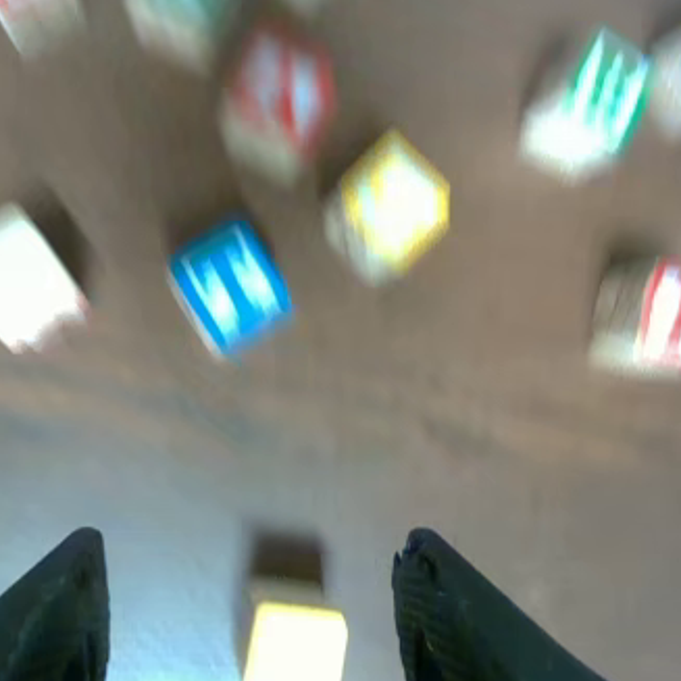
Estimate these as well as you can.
[request] If the yellow-faced cube at pixel (388, 217) drifted to the left in the image and the white picture cube at pixel (3, 263) didn't move, would the two get closer horizontally?
[reply] Yes.
[request] If a person has spotted the red-faced cube at pixel (661, 298), is looking rightward in the picture the right advice for finding the yellow-faced cube at pixel (388, 217)?
[reply] No.
[request] Splitting the image down the middle, would the left piece hold more or less of the red-faced cube at pixel (661, 298) than the right piece?
[reply] Less.
